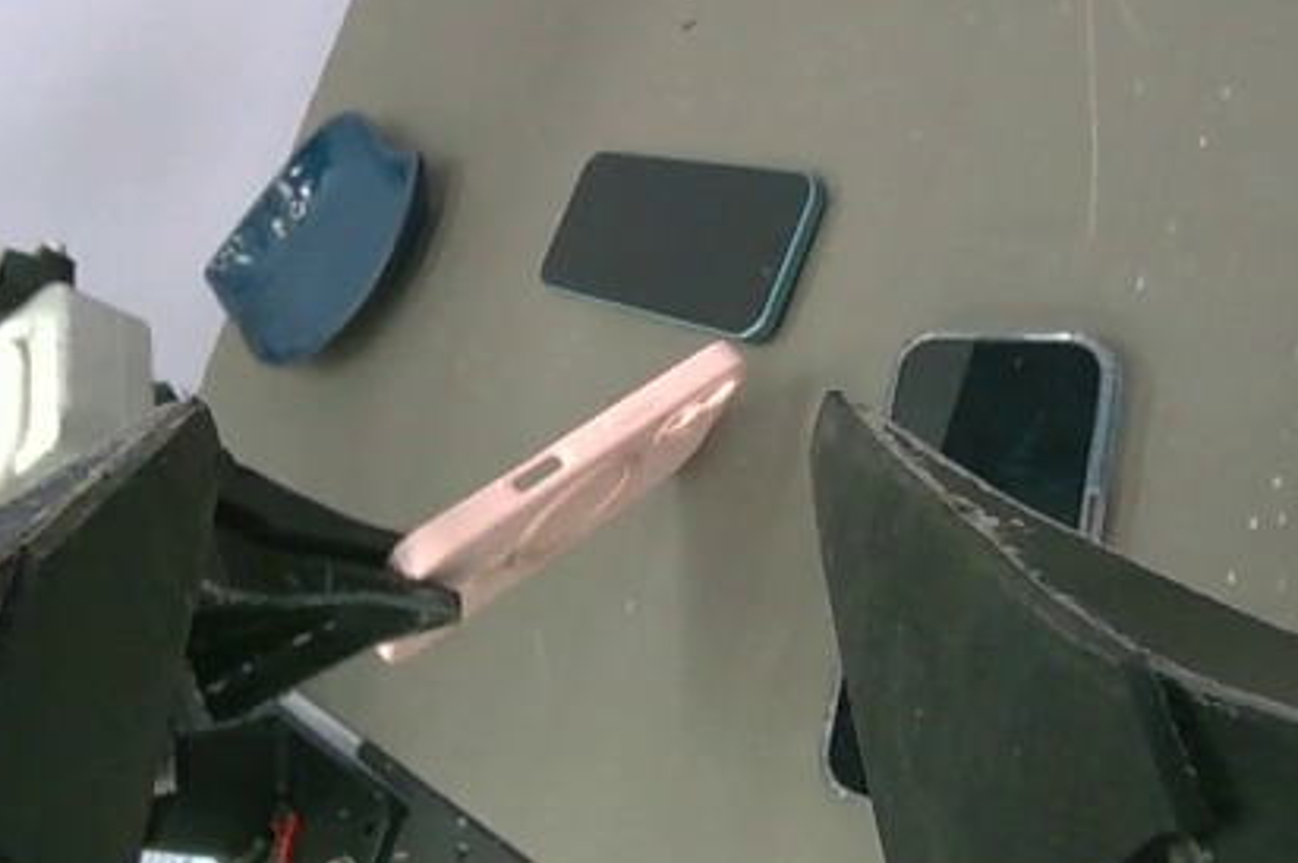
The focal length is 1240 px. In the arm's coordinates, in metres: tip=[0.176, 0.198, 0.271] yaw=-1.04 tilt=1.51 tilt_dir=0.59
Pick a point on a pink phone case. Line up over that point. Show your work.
Pink phone case: at (597, 470)
Going straight down, the gripper lands at: (1286, 771)
Error right in the image ≈ -0.153 m
Error up in the image ≈ 0.107 m
Image right, in the arm's axes = (cos(yaw), sin(yaw)) = (cos(-1.04), sin(-1.04)) = (0.506, -0.862)
Image up, in the arm's axes = (-sin(yaw), cos(yaw)) = (0.862, 0.506)
Move = error right × image right + error up × image up = -0.153 × (0.506, -0.862) + 0.107 × (0.862, 0.506) = (0.015, 0.186) m
Target = tip + move = (0.176, 0.198) + (0.015, 0.186) = (0.191, 0.384) m
Length of the move = √(0.015² + 0.186²) = 0.187 m
Already lined up (within 0.02 m)? 0.187 ≥ 0.02, so no
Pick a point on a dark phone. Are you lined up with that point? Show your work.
Dark phone: at (1019, 407)
Going straight down, the gripper lands at: (1286, 771)
Error right in the image ≈ -0.038 m
Error up in the image ≈ 0.111 m
Image right, in the arm's axes = (cos(yaw), sin(yaw)) = (cos(-1.04), sin(-1.04)) = (0.506, -0.862)
Image up, in the arm's axes = (-sin(yaw), cos(yaw)) = (0.862, 0.506)
Move = error right × image right + error up × image up = -0.038 × (0.506, -0.862) + 0.111 × (0.862, 0.506) = (0.076, 0.089) m
Target = tip + move = (0.176, 0.198) + (0.076, 0.089) = (0.252, 0.287) m
Length of the move = √(0.076² + 0.089²) = 0.117 m
Lined up (within 0.02 m)? 0.117 ≥ 0.02, so no
